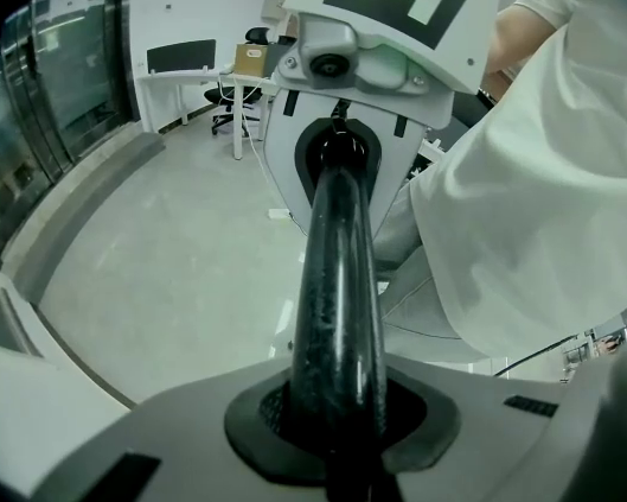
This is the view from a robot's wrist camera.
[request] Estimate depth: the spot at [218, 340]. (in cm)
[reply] Looks like 81.7 centimeters.
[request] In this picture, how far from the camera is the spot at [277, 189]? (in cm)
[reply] The camera is 145.7 centimeters from the spot at [277, 189].
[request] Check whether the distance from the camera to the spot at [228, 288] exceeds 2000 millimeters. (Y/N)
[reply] N.
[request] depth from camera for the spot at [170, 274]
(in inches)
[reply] The depth is 36.5 inches.
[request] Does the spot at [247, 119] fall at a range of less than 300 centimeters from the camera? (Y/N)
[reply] Y.
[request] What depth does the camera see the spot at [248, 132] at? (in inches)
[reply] Its depth is about 70.5 inches.
